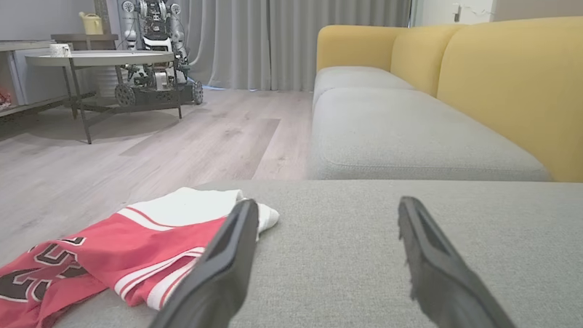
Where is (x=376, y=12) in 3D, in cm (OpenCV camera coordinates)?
(80.2, -144.7, 327.4)

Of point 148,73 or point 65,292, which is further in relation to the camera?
point 148,73

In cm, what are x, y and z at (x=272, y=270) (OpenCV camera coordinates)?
(-2.0, 11.0, 37.5)

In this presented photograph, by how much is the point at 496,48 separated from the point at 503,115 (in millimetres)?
240

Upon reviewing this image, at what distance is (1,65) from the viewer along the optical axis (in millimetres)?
1987

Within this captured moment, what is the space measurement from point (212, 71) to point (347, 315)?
3574 millimetres

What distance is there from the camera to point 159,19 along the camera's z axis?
2.578 metres

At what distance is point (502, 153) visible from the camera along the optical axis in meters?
0.801

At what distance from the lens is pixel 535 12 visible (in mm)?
1339

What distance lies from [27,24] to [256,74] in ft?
5.974

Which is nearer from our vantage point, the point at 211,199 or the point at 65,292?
the point at 65,292

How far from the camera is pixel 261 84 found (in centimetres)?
360.2

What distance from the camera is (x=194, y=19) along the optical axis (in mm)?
3478

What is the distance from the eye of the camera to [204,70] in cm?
362.7

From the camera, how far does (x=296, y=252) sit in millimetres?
400

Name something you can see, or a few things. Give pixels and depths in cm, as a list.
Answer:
- jersey [129,250]: 37.0 cm

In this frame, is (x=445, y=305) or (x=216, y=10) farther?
(x=216, y=10)

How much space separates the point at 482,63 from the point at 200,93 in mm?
2255
